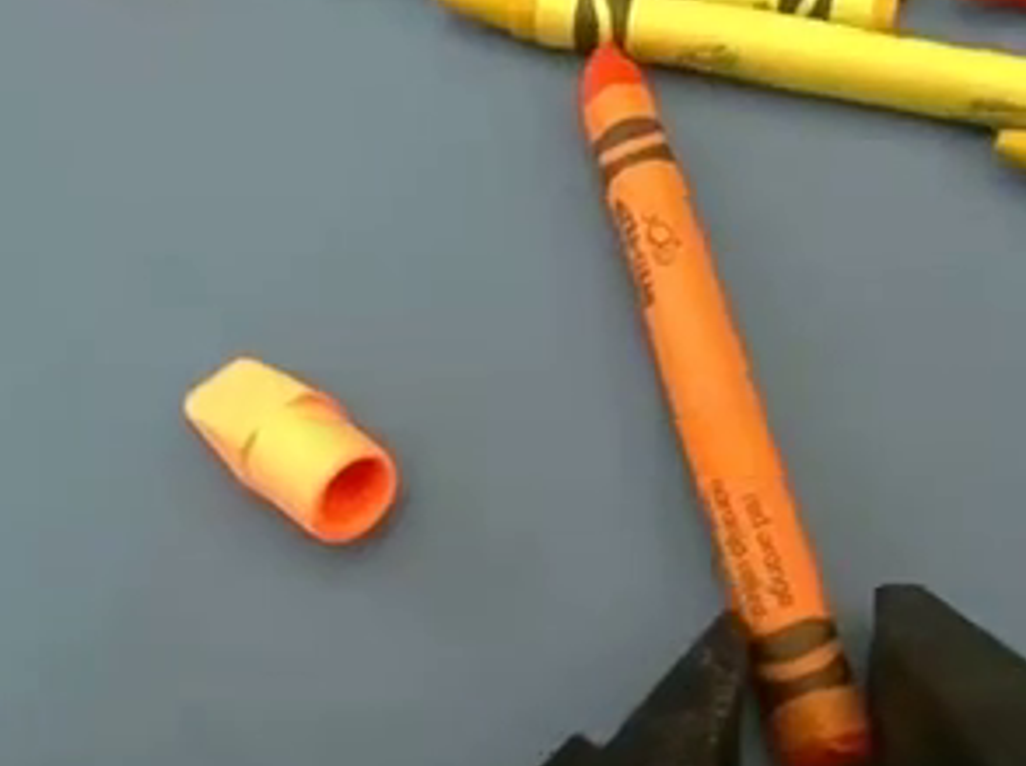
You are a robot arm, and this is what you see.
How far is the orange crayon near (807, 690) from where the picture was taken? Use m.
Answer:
Approx. 0.105 metres
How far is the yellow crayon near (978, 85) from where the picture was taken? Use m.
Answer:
Approx. 0.135 metres
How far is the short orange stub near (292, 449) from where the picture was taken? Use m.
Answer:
Approx. 0.108 metres
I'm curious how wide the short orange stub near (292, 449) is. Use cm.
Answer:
Approx. 1.2 centimetres
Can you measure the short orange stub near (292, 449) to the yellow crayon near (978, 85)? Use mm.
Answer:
Approx. 89 millimetres
